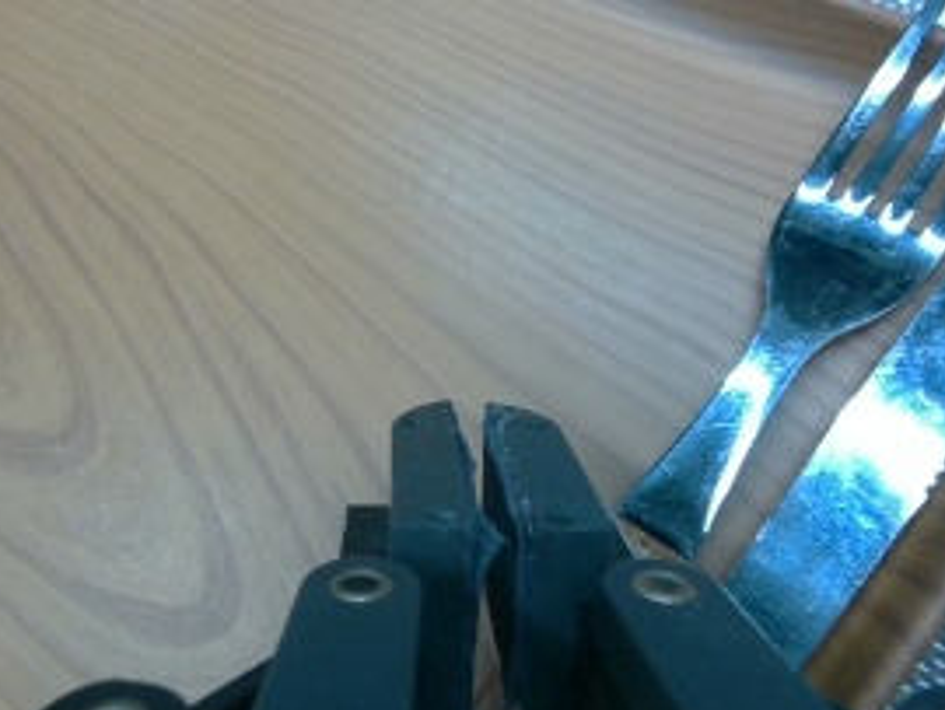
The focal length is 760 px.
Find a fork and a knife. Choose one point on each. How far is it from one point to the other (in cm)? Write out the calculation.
Fork: at (855, 250), depth: about 11.7 cm
Knife: at (904, 428), depth: about 10.9 cm
Difference in the image plane: about 2.8 cm
Depth difference = 11.7 - 10.9 = 0.8 cm
Distance = sqrt(difference in the image plane^2 + depth difference^2) = sqrt(2.8^2 + 0.8^2) = 2.9 cm
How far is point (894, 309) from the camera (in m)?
0.11
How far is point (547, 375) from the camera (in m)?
0.13
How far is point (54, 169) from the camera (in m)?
0.16
